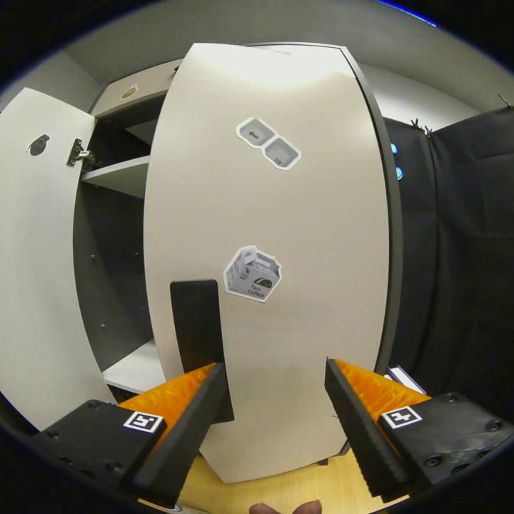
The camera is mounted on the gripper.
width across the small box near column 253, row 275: 5.8 cm
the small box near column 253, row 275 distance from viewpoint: 24.9 cm
